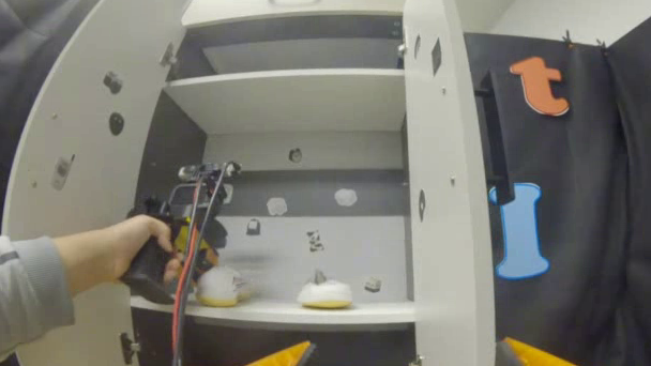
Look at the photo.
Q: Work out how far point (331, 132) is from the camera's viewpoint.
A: From where the picture was taken, point (331, 132) is about 84.9 cm away.
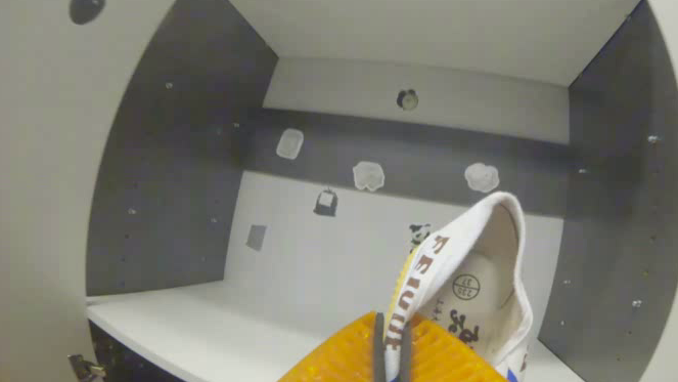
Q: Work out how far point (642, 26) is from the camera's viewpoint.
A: From where the picture was taken, point (642, 26) is about 17.3 cm away.
